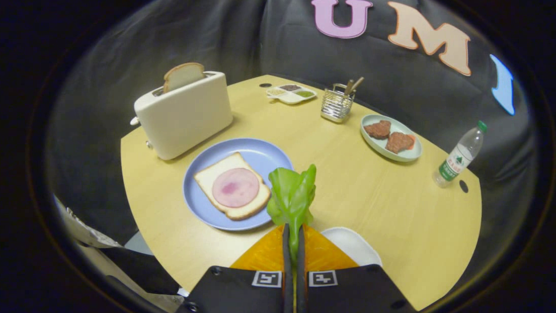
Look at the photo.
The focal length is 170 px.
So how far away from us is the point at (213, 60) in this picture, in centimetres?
65.9 centimetres
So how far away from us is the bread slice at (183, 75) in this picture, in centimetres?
26.4 centimetres
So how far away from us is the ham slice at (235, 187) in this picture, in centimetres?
26.5 centimetres
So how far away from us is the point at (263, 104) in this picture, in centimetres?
54.3 centimetres
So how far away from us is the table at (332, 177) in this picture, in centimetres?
32.4 centimetres
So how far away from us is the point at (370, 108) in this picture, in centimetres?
61.7 centimetres
